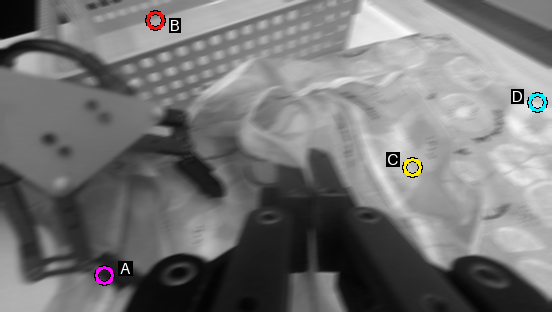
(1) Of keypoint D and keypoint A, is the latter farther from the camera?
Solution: No.
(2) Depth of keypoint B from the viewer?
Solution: About 39.7 cm.
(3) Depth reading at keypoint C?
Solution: Its depth is about 23.2 cm.
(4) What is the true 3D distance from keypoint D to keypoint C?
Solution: About 14.8 cm apart.
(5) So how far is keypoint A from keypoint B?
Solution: That's roughly 35.6 cm.
